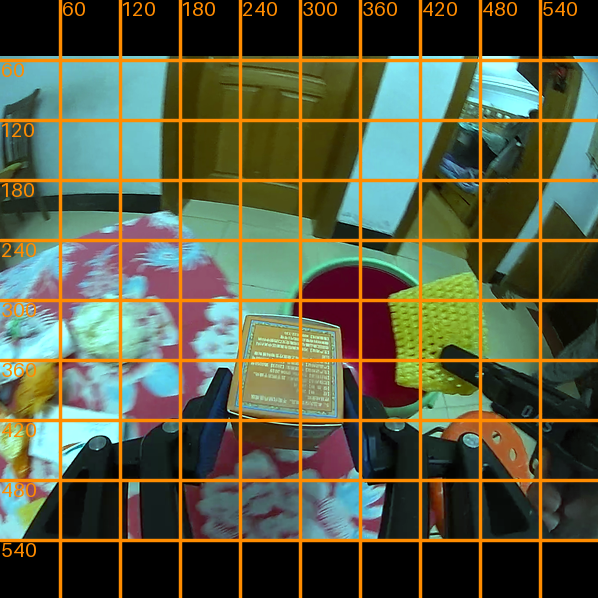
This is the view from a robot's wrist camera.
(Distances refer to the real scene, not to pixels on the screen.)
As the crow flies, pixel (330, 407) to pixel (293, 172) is 1527 mm.
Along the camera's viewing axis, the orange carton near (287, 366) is 104 mm out.
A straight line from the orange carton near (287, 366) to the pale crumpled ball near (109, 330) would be 168 mm long.
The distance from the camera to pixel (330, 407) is 96 mm.
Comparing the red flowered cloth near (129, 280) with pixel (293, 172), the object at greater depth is pixel (293, 172).
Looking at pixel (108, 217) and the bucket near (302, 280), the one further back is pixel (108, 217).
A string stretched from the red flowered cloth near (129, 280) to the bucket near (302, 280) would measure 225 mm.
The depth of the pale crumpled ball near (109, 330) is 178 mm.
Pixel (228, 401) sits 91 mm from the camera.
